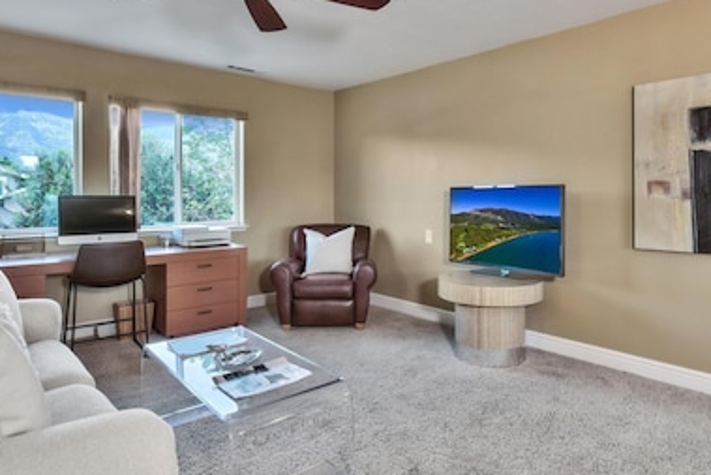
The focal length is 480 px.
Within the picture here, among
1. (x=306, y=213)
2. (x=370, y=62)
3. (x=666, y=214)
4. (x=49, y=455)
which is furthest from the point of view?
(x=306, y=213)

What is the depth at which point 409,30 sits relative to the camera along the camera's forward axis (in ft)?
11.5

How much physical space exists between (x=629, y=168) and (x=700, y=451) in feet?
5.64

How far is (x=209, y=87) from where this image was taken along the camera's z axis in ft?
16.0

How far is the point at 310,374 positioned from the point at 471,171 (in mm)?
2483

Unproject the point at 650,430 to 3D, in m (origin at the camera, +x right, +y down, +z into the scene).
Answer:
(1.55, 1.00, 2.44)

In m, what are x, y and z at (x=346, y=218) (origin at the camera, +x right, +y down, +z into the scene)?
(-0.07, -0.25, 5.70)

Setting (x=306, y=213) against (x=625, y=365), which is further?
(x=306, y=213)

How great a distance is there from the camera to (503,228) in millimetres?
3744

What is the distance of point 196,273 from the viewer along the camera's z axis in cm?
432

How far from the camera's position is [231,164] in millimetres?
5185

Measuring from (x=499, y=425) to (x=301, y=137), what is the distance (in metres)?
3.92

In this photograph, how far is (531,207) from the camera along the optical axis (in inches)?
139

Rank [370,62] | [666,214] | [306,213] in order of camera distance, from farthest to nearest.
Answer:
[306,213], [370,62], [666,214]

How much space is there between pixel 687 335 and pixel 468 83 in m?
2.60

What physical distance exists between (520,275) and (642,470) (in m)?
1.80

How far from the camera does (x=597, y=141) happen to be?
126 inches

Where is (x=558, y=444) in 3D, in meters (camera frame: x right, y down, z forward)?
(1.02, 1.01, 2.37)

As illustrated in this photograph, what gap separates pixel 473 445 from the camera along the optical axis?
2405mm

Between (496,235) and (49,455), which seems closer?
(49,455)

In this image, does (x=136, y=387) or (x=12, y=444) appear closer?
(x=12, y=444)

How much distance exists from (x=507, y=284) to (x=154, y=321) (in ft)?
9.96

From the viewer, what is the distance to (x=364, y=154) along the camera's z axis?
5345mm
